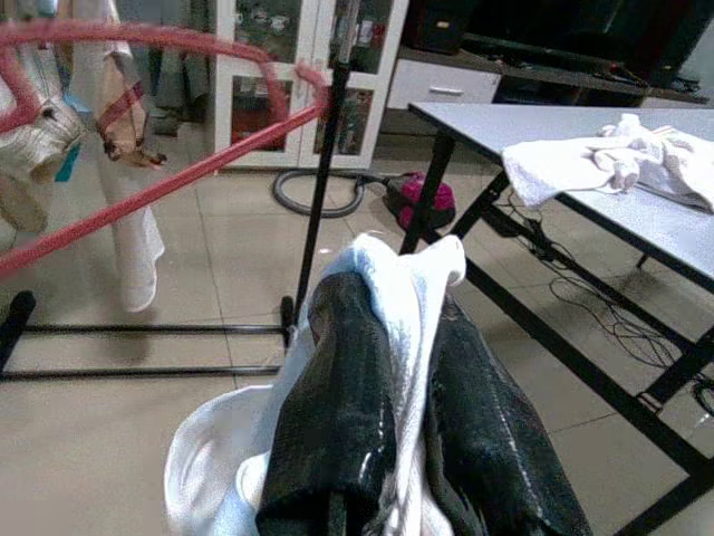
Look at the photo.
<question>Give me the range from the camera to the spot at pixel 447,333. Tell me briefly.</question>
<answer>Seen from the camera, the spot at pixel 447,333 lies at a depth of 0.072m.</answer>
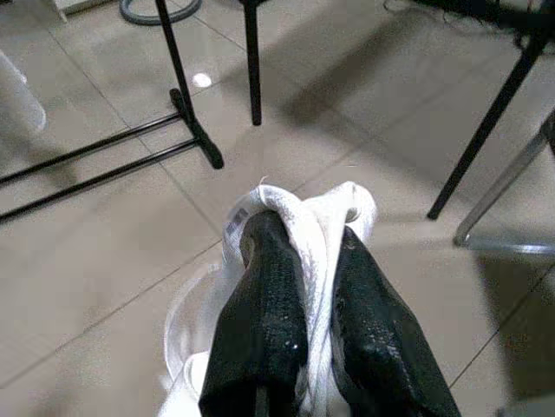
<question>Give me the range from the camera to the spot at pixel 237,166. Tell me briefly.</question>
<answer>Seen from the camera, the spot at pixel 237,166 lies at a depth of 0.956m.</answer>
